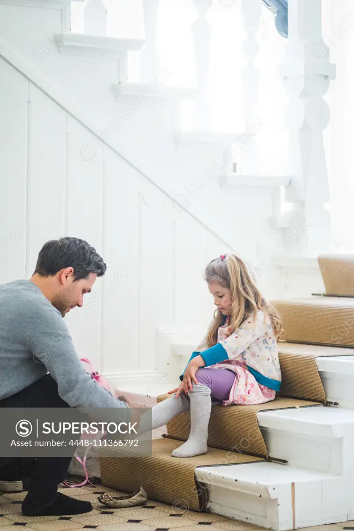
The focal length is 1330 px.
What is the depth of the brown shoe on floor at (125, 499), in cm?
407.0
